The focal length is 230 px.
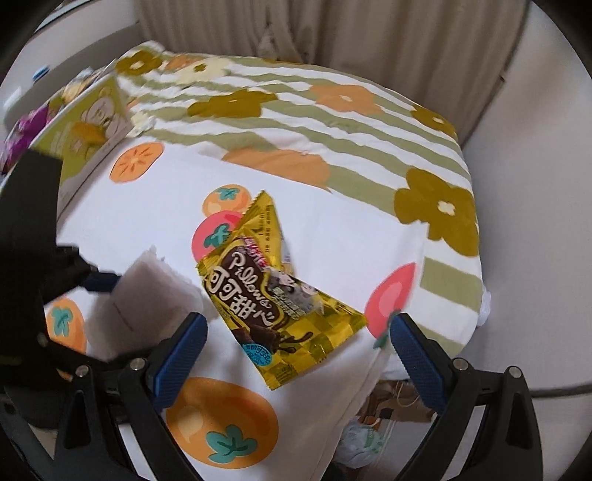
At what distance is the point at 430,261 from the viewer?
1.238 feet

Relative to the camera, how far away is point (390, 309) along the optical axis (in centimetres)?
15.4

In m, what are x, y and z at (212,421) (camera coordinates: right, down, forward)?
(-0.060, 0.121, 0.120)

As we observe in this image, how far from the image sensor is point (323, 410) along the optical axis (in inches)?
5.16

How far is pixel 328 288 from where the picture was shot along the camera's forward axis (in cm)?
17.3

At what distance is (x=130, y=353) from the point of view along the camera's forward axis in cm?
9.7

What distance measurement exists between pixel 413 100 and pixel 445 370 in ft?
3.878

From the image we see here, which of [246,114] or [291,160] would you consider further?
[246,114]

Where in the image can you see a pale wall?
(537, 185)

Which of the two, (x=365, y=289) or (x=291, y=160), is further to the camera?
(x=291, y=160)

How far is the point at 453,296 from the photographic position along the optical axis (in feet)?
1.126

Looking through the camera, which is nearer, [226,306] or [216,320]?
[226,306]

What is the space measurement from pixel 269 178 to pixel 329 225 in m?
0.078

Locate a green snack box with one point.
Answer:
(88, 126)

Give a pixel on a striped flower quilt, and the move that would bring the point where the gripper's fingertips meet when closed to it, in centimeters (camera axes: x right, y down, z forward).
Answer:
(333,110), offset (11.0, -46.7, 46.2)

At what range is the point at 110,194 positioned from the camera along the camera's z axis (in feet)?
0.637

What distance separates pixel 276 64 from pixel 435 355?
108.4cm

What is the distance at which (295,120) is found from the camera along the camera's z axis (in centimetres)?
54.7

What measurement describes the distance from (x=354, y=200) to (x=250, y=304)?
36.7cm

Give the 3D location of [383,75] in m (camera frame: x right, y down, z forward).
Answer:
(0.406, -0.823, 0.761)
